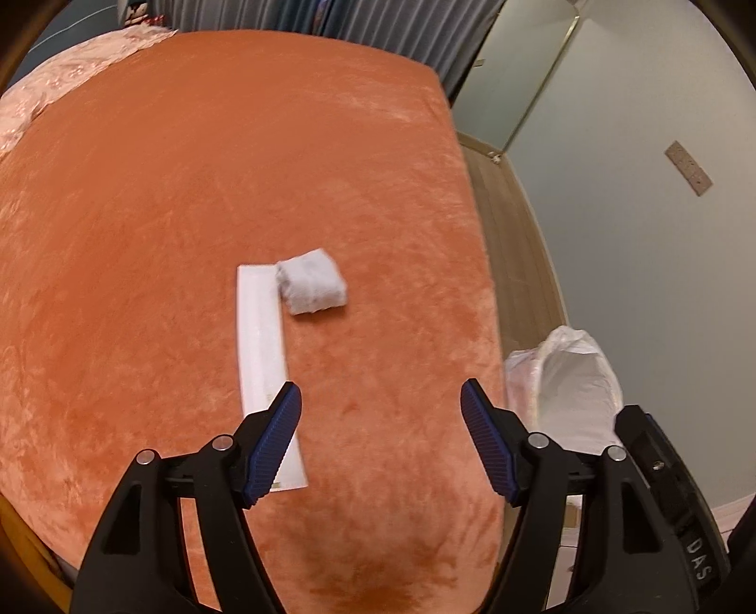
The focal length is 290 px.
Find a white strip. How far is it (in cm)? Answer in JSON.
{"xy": [262, 350], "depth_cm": 24.6}
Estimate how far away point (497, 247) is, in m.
1.243
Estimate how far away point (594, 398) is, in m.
0.376
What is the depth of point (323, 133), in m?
0.435
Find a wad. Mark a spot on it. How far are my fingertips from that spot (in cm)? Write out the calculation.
Where the fingertips would meet: pixel (378, 382), depth: about 13.1 cm
Wad: pixel (312, 282), depth: about 25.2 cm
Forward = object depth - fingertip depth = 25.2 - 13.1 = 12.1 cm
Right of the fingertips: about -5.9 cm
Down from the fingertips: about -5.6 cm
Distance = sqrt(forward^2 + right^2 + down^2) = sqrt(12.1^2 + (-5.9)^2 + (-5.6)^2) = 14.6 cm
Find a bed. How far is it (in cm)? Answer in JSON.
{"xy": [142, 213], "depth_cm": 26.3}
